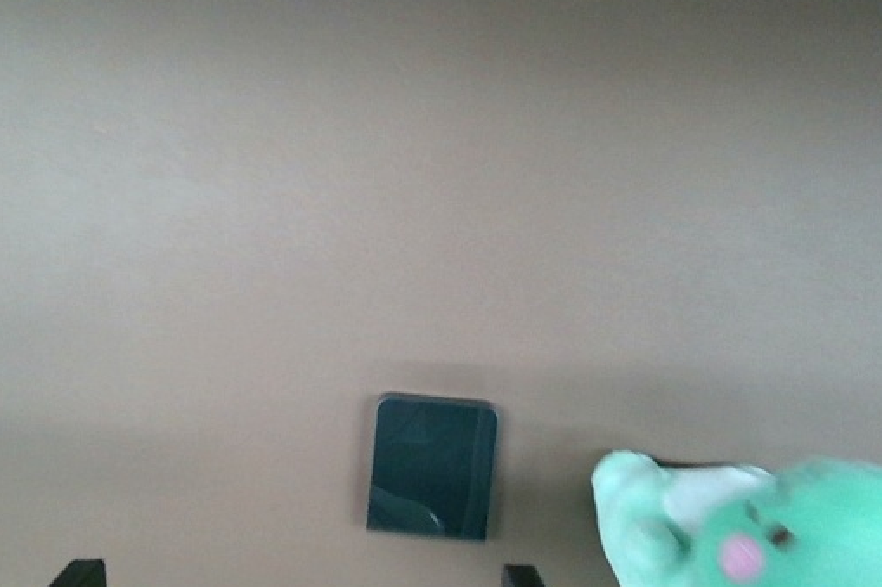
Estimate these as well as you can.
**Question:** Please find the distance between the point at (434, 466) and the gripper's fingertips. (Unit: centimeters)
**Answer:** 24.7

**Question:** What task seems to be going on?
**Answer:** Possibly picking up tabletop objects

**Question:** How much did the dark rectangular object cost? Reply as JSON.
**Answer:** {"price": null, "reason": "cannot be told from the photo"}

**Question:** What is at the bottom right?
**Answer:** It is a mint green plush toy with a pink cheek.

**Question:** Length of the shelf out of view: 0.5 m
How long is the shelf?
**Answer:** 0.5 m

**Question:** Range to the pale green plush toy at (766, 568)? (Unit: centimeters)
**Answer:** 24.6

